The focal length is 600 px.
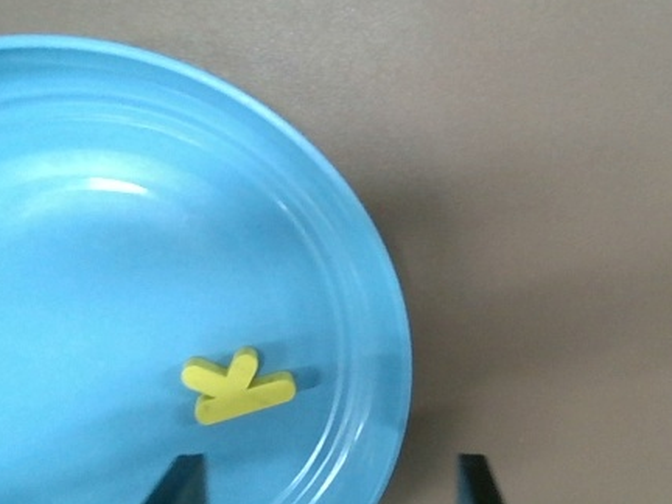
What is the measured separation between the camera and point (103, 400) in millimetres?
197

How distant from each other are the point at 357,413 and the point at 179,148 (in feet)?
0.331

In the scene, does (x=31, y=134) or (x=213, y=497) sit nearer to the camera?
(x=31, y=134)

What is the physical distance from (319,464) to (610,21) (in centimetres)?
17.9

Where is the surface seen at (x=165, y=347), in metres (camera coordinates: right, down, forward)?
(-0.054, 0.031, 0.196)

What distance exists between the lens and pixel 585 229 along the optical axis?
210 mm

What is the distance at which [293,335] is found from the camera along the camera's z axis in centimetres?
19.9

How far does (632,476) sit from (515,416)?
5.8cm

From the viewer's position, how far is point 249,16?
18.7cm

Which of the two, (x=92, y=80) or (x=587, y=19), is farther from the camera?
(x=587, y=19)

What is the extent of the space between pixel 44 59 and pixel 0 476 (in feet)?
0.432

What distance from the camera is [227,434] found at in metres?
0.203

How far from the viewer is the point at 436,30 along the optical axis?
19.3 centimetres

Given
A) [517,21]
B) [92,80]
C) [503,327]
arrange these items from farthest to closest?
[503,327] → [517,21] → [92,80]

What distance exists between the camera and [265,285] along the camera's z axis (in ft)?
0.640

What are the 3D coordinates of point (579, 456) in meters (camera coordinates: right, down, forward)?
(0.094, 0.079, 0.227)

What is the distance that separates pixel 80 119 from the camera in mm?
177

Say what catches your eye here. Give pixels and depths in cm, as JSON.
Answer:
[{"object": "blue plate", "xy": [22, 260], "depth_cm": 18.7}]
